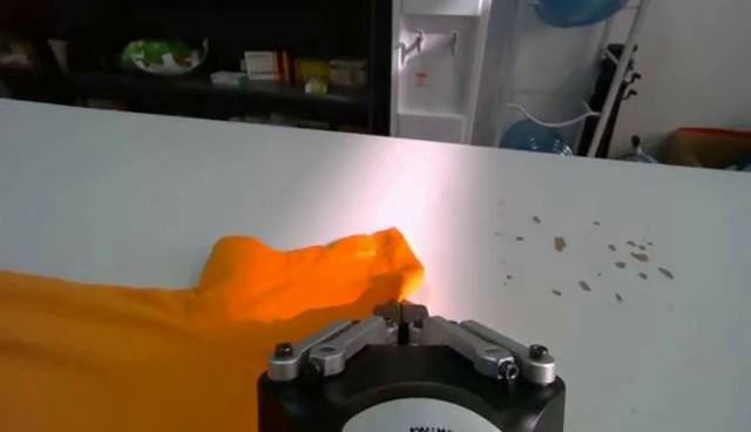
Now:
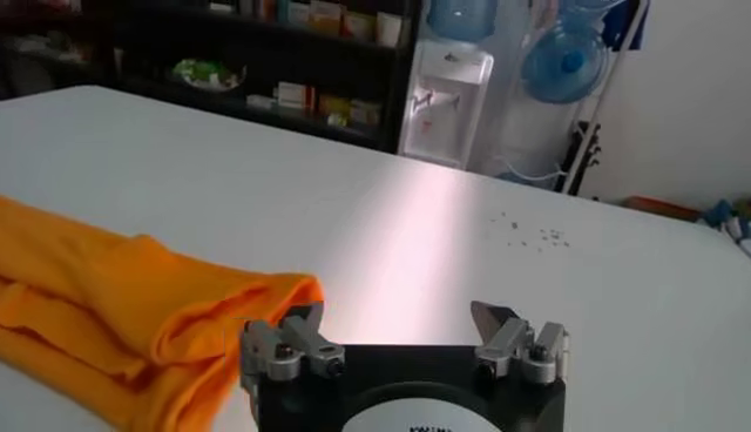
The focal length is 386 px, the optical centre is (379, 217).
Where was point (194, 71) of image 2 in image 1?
[145, 53]
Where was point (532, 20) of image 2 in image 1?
out of view
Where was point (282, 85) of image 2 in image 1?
[248, 55]
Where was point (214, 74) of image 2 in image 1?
[167, 54]
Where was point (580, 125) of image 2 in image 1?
[610, 49]
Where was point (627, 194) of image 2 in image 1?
[673, 127]
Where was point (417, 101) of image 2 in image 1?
[405, 49]
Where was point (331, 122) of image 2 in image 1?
[309, 90]
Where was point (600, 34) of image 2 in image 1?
out of view
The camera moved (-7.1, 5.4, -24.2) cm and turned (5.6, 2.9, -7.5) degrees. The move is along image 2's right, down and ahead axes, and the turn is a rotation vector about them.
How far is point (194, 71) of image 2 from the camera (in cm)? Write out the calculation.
Same point in image 1: (145, 53)
Lens distortion: small
With the camera's turn undone = (145, 53) rotated by (-5.6, -2.9, 7.5) degrees = (149, 62)
Parallax in x = 149 - 194 = -45 px
Pixels from centre = 149 - 379 = -230 px
Depth = (focal length * move right - pixels from centre * move ahead) / parallax = (386 * (-7.1) - (-230) * (-24.2)) / (-45) = (-2740.6 - 5566) / (-45) = -8306.6 / (-45) = 184.6 cm
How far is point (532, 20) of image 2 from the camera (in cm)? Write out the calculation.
Same point in image 1: out of view, so can't triangulate
Estimated depth ~ 138.3 cm
